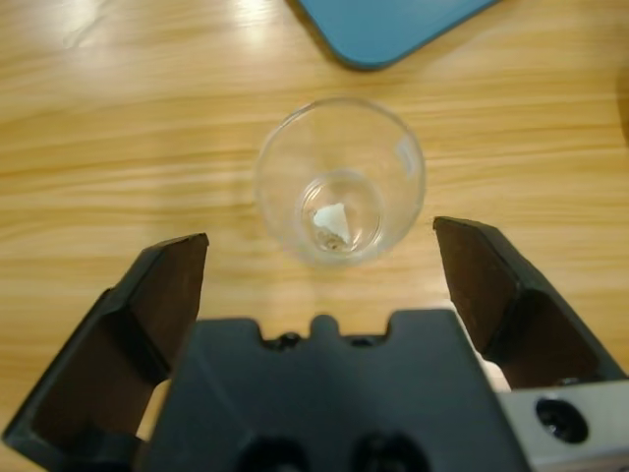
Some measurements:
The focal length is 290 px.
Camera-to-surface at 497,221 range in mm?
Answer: 197
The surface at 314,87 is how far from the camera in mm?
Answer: 214
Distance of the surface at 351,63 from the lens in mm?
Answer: 207
